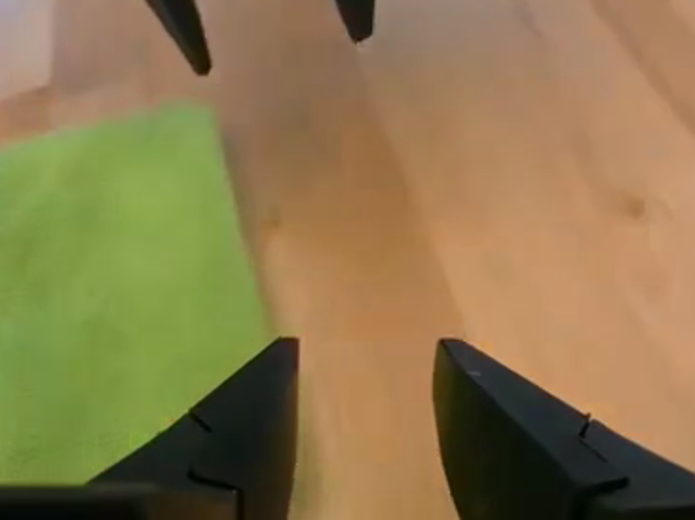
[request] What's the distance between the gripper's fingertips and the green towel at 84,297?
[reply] The green towel at 84,297 is 5.2 in away.
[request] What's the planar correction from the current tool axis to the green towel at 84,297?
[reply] Move 3.5 in to the left and 1.0 in down.
